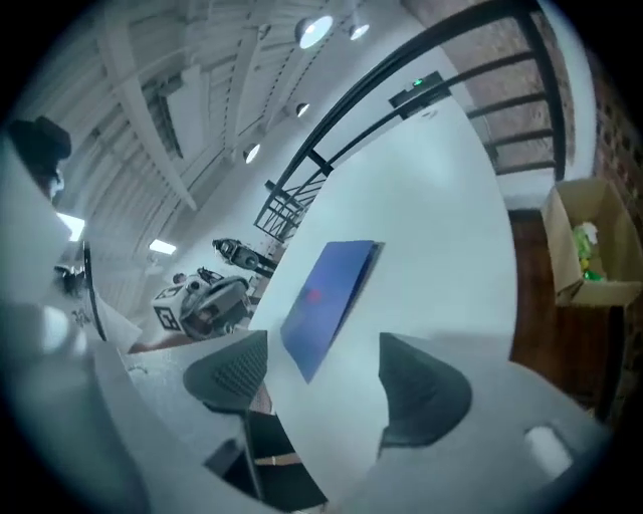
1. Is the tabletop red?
No, it's white.
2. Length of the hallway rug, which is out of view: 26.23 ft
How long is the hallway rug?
The hallway rug is 26.23 ft long.
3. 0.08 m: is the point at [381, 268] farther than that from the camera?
yes
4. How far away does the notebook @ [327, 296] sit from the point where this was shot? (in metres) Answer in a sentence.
Measured from the camera, the notebook @ [327, 296] is 0.23 m away.
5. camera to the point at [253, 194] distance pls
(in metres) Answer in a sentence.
Looking through the camera, the point at [253, 194] is about 4.30 m away.
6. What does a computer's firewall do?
A firewall monitors network traffic and blocks connections that its rules don't allow.
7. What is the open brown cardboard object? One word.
Box
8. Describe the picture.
A fisheye view shows a white table with a flat blue item on it, dark chairs beside it, a black railing, and an open cardboard box off to the right.
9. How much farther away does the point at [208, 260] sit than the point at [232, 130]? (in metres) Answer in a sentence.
The distance from the camera to the point at [208, 260] minus the distance to the point at [232, 130] comes out to 1.15 m.
